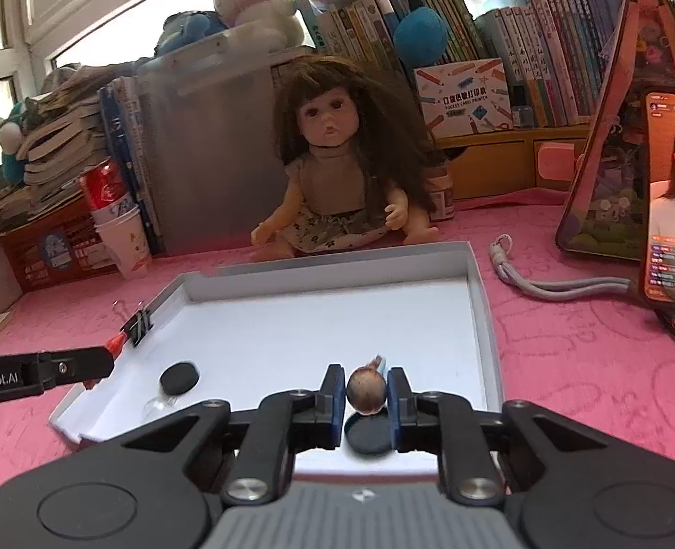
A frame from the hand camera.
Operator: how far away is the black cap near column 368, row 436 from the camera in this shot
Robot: About 21.1 cm
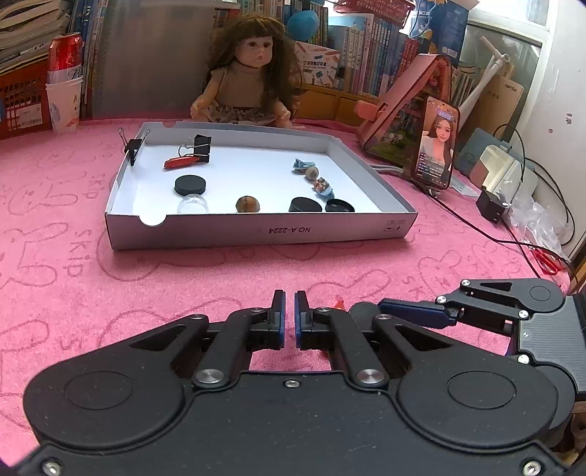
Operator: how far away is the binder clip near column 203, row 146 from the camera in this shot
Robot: About 31.8 cm
